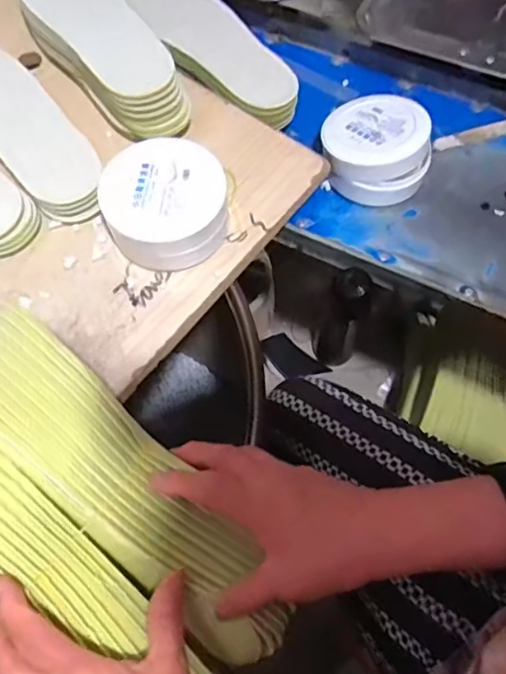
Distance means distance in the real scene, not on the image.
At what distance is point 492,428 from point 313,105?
1.653ft

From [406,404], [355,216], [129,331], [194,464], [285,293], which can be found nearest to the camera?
[194,464]

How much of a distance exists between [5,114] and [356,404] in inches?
16.70

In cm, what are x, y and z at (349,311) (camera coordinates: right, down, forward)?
(16.7, -4.4, 95.3)

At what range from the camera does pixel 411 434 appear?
19.54 inches

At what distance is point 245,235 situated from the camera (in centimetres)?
48.7

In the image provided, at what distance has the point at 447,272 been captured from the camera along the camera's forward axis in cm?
52.1

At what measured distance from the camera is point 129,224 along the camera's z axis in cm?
43.1

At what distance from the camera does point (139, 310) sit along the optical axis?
458mm

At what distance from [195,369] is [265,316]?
0.237 meters

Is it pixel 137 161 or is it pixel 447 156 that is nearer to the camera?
pixel 137 161

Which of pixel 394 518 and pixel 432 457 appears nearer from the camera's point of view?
pixel 394 518

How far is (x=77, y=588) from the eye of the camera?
318 millimetres

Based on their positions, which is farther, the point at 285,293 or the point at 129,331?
the point at 285,293

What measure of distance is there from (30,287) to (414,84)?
1.569ft

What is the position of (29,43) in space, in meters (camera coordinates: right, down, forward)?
(-0.238, -0.312, 0.582)

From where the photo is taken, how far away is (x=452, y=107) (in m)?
0.633

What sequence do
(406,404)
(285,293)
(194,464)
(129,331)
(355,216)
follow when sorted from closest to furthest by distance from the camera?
(194,464) < (129,331) < (355,216) < (406,404) < (285,293)

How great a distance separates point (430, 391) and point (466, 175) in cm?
36.7

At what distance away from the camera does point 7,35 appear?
0.585 meters

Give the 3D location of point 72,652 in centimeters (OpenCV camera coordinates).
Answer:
(-9.4, 16.4, 28.8)

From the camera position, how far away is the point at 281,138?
0.532 m

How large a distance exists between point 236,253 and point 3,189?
205mm
